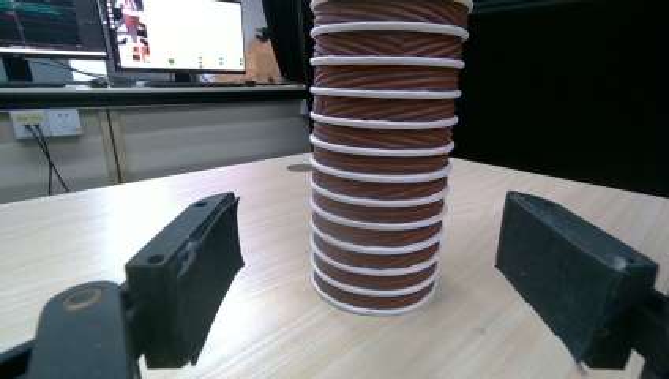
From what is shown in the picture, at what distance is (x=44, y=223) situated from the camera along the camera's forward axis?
1.074 ft

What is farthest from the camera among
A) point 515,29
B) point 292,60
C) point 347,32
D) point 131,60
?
point 292,60

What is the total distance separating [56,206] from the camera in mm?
372

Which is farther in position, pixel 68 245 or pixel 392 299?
pixel 68 245

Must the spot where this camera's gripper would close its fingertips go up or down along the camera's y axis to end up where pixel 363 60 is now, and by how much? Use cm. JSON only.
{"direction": "up", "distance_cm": 6.9}

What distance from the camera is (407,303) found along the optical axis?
208 mm

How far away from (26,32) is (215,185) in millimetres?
1451

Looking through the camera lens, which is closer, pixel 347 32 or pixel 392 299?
pixel 347 32

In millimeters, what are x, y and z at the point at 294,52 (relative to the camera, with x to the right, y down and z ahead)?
(-231, -781, 1950)

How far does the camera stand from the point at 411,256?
0.200 m

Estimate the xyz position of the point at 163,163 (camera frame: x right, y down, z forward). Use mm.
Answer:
(-702, -108, 1398)

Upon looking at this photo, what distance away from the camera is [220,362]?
0.562 feet

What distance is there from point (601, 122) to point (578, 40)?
0.162m

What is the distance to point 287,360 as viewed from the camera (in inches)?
6.81

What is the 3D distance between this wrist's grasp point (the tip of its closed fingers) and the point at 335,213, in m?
0.085

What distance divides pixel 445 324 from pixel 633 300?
0.148 m

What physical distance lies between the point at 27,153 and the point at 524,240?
4.838ft

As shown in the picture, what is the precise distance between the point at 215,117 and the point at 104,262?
4.331 ft

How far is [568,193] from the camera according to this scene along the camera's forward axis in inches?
16.92

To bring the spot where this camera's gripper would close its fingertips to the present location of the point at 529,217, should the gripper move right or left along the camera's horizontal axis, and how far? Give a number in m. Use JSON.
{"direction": "right", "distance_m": 0.040}

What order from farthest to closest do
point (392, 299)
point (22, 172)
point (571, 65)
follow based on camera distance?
point (22, 172) > point (571, 65) > point (392, 299)

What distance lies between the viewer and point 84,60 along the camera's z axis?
145.0cm

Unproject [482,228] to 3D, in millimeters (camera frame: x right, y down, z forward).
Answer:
(142, 37, 330)

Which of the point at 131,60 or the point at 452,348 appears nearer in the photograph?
the point at 452,348

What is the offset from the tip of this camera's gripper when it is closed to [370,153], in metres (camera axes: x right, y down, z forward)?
(0.008, -0.026, 0.062)

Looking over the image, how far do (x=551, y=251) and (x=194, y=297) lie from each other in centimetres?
8.1

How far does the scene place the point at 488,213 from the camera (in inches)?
14.27
